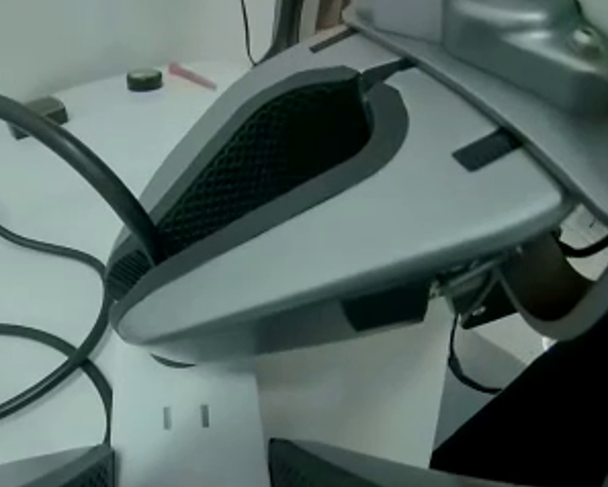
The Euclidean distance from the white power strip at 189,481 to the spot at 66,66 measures 51.6 cm.
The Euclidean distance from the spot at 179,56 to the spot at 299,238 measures 58.8 cm.
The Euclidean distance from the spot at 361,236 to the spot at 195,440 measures 6.5 cm.
